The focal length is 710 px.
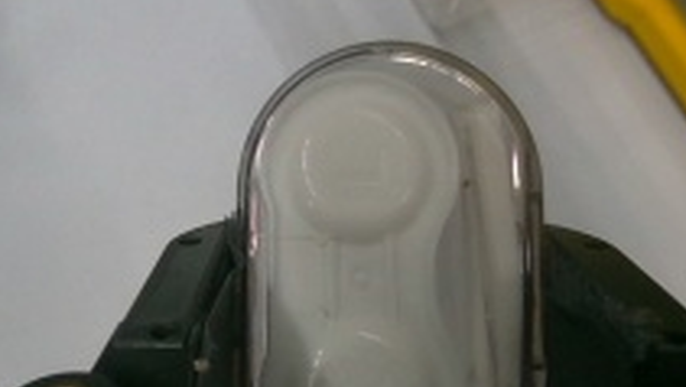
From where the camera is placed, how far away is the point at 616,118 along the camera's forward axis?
0.301 m

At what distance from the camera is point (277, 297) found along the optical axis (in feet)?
0.265

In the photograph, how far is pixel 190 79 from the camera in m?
0.298

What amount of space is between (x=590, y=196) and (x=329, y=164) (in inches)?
9.01

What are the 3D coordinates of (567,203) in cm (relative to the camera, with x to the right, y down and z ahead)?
(8.9, 0.4, 28.7)

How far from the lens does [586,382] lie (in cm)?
7.4

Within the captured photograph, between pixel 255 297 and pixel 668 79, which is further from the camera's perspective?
pixel 668 79

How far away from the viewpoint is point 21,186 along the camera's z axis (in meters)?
0.278

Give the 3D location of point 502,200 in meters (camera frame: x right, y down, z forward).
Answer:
(0.019, 0.001, 0.085)

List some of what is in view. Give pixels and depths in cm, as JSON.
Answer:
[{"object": "oval case", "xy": [388, 304], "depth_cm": 8.0}]

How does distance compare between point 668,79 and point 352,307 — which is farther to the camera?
point 668,79

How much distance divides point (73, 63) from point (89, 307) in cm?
10.6

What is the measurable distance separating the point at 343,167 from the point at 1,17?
0.275 m

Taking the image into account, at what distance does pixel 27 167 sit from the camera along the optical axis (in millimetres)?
281

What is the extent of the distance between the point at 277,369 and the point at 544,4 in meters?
0.276

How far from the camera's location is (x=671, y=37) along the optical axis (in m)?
0.287

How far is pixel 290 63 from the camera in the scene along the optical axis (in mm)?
303

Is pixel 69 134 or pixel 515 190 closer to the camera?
pixel 515 190
